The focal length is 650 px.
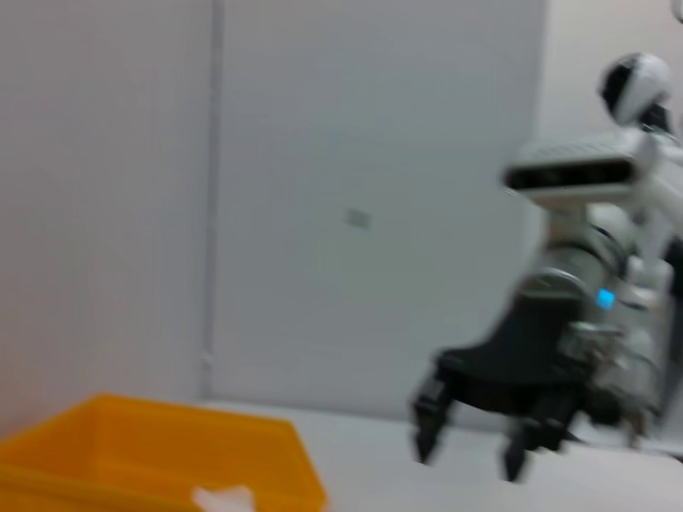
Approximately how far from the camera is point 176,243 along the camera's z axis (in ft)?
2.586

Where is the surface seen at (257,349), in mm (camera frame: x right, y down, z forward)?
(-103, 123, 878)

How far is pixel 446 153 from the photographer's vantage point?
79.1 centimetres

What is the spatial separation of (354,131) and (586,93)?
1435mm

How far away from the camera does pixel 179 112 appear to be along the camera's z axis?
77.2cm

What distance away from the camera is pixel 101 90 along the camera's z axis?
623 mm

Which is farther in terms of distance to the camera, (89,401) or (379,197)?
(379,197)

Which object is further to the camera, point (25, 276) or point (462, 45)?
point (462, 45)

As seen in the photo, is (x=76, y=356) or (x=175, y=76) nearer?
(x=76, y=356)

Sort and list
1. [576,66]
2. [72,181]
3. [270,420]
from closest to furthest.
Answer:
[270,420] → [72,181] → [576,66]

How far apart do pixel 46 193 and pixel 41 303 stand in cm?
9.4

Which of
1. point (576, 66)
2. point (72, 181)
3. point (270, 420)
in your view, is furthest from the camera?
point (576, 66)

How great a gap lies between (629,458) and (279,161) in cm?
54.6

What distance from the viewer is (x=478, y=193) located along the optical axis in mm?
788

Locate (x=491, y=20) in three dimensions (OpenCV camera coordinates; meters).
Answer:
(0.183, -0.277, 0.762)

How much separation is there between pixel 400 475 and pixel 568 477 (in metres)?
0.179

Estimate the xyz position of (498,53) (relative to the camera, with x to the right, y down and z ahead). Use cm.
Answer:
(19.2, -23.9, 76.4)

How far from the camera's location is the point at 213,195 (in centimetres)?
86.5

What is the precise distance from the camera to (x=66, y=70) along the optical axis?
0.571 m

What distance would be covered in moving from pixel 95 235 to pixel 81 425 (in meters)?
0.183

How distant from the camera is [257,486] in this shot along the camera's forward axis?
1.728 ft

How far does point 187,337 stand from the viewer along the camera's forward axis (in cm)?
83.8

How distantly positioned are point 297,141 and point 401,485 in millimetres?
432
